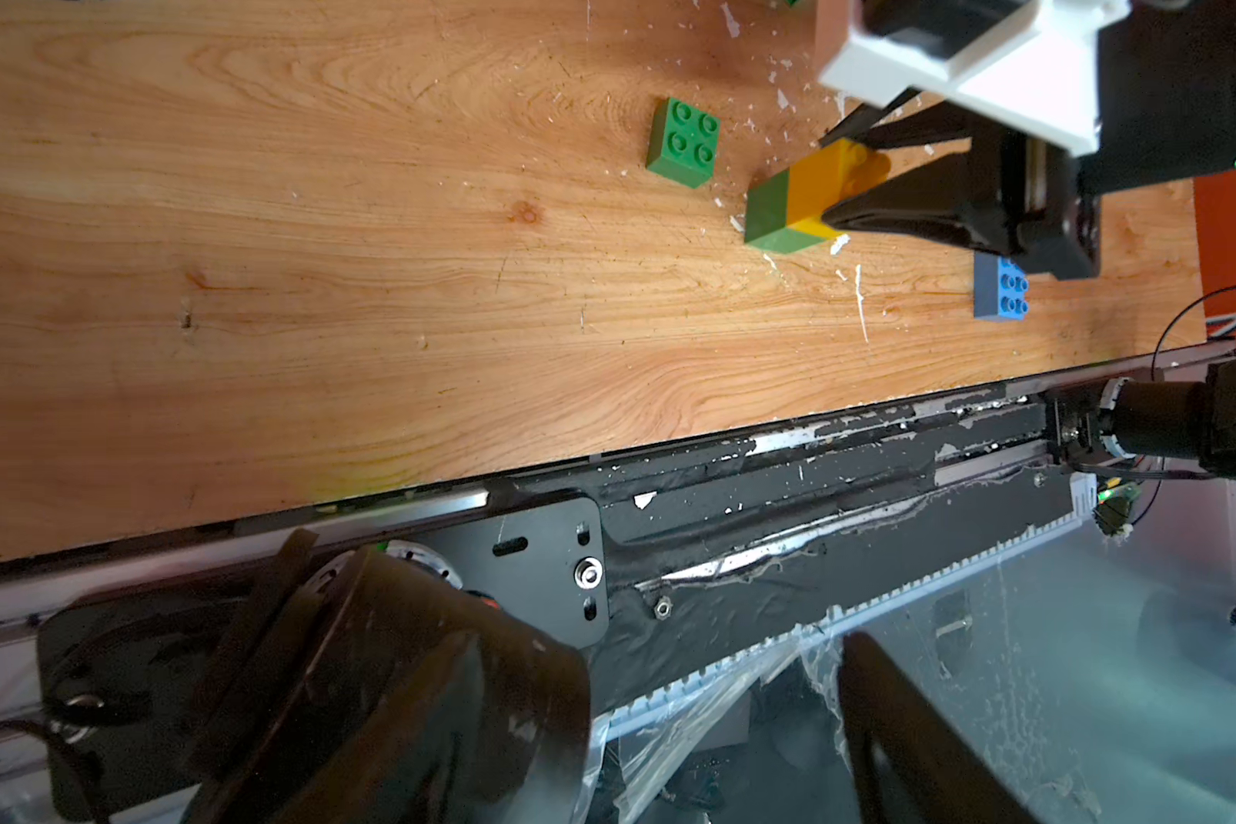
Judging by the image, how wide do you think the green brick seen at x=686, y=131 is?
Looks like 3.5 centimeters.
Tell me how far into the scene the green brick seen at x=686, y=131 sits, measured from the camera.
About 27.0 centimeters from the camera.
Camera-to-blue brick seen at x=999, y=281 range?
It's about 38.3 centimeters away.
